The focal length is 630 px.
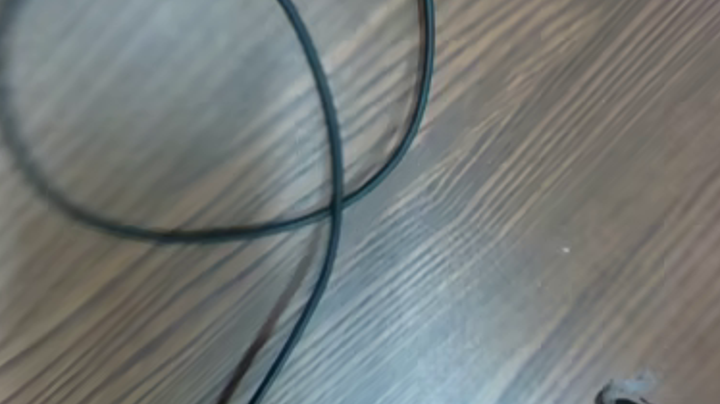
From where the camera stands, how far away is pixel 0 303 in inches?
9.41

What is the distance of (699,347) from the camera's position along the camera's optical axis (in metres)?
0.33

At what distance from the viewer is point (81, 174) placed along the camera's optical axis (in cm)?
24.1

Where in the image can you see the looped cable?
(337,174)

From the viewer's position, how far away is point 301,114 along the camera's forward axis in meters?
0.26

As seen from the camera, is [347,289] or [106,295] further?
[347,289]

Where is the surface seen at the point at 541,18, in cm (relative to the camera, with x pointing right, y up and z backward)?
(7.9, 8.1, -28.5)

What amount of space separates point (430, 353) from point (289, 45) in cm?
15.1

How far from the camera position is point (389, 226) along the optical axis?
0.28 metres

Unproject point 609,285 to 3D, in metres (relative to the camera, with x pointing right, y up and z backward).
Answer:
(0.118, -0.040, -0.312)

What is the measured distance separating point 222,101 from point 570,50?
0.16 meters

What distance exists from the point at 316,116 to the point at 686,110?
17.8cm

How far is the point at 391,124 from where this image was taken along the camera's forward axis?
0.27m

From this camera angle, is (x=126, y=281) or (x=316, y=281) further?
(x=316, y=281)

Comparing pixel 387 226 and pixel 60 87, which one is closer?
pixel 60 87

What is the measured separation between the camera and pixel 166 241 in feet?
0.83

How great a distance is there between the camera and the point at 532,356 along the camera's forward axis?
1.004ft
